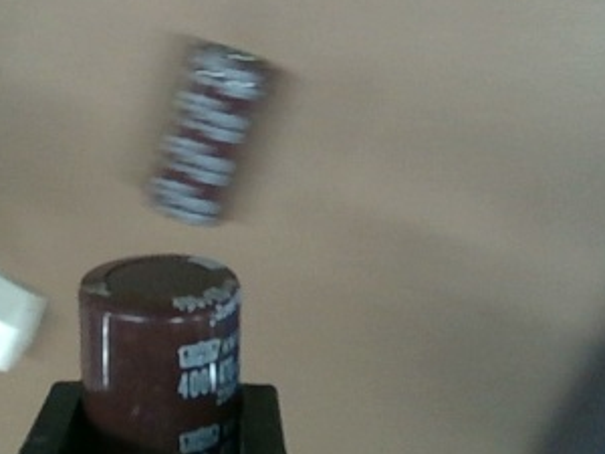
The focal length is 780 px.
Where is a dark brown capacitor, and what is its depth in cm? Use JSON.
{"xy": [156, 313], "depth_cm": 13.6}
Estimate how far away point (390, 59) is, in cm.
28.3
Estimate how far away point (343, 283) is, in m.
0.307
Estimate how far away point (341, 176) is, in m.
0.297
